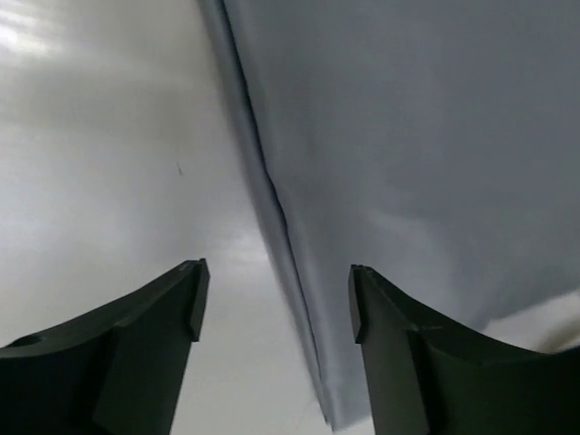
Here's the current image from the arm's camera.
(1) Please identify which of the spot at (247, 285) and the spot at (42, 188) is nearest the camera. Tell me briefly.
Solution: Looks like the spot at (42, 188).
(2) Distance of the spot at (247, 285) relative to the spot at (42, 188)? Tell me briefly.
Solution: Best guess: 11.9 centimetres.
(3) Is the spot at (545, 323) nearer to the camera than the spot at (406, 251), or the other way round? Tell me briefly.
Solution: The spot at (406, 251), it seems.
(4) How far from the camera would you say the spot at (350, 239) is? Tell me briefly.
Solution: I'd say 25.2 centimetres.
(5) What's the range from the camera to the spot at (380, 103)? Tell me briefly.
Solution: About 21.6 centimetres from the camera.
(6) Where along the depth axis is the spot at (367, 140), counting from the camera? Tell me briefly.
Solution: Looks like 22.4 centimetres.
